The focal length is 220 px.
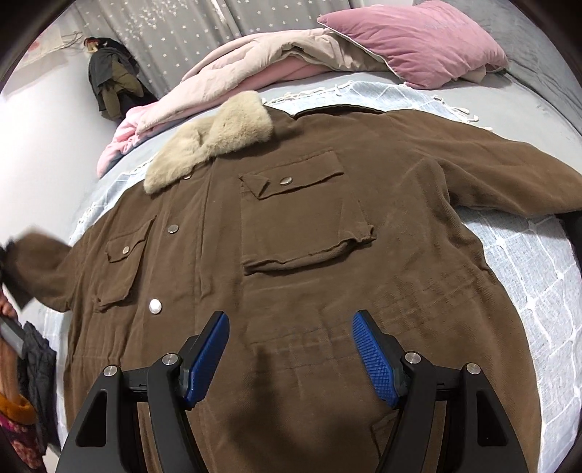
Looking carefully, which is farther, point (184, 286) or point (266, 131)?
point (266, 131)

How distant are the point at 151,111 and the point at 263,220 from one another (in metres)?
0.87

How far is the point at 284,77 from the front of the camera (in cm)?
55.5

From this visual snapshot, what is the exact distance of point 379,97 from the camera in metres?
0.35

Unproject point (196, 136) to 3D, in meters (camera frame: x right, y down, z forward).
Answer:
(-0.175, -0.213, 0.347)

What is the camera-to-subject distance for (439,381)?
0.06 metres

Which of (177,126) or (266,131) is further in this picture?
(177,126)

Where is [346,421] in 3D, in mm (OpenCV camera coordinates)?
(33, 105, 108)

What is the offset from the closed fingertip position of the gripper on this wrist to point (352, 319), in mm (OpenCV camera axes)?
(40, 9, 16)

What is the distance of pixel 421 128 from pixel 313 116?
0.533 ft

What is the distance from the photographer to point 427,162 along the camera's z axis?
0.585ft

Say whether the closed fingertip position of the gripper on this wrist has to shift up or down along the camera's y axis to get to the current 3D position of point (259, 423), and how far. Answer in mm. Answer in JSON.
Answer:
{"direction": "down", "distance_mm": 78}

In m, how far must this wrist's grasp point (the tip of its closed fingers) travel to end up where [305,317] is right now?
0.03

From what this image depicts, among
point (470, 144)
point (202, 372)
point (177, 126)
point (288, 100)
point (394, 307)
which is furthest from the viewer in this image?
point (177, 126)

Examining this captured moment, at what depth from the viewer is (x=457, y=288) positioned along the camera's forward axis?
0.422 ft

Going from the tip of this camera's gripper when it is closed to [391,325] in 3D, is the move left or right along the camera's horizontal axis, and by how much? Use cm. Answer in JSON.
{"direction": "right", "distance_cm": 6.5}

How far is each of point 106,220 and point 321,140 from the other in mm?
404

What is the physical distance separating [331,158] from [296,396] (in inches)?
9.38

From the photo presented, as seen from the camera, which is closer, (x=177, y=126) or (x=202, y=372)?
(x=202, y=372)

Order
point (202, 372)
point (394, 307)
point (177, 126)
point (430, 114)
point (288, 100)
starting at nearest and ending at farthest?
point (202, 372) → point (394, 307) → point (430, 114) → point (288, 100) → point (177, 126)

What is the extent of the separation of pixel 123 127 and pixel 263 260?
42.49 inches

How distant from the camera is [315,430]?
10.8 cm

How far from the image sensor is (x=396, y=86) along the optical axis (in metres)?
0.34

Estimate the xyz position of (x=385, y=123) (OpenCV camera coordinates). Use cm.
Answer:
(12.8, -17.6, 25.3)

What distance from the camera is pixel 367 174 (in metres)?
0.21

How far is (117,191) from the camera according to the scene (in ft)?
1.48

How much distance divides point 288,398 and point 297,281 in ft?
0.29
